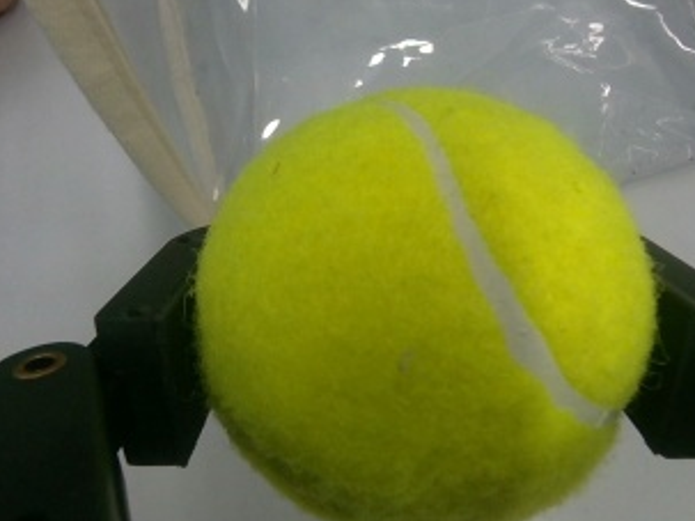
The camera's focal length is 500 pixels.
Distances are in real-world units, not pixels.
As the crow flies, the spot at pixel (459, 512) to the spot at pixel (638, 260) is 44 millimetres.
The distance between the lens and the spot at pixel (381, 127) is 72 millimetres.
Taking depth into account, the spot at pixel (152, 496) and the spot at pixel (496, 51) are 243 millimetres apart.
Measured point to point, the spot at pixel (200, 483) and the spot at pixel (381, 127) are 169 millimetres apart.
The depth of the spot at pixel (496, 51) is 235 millimetres.
